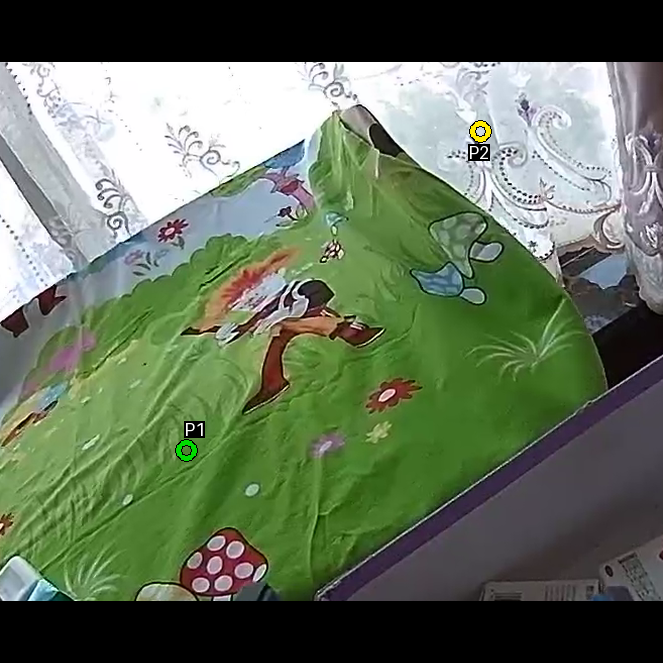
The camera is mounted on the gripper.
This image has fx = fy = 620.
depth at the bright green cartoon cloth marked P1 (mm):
459
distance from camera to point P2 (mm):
980
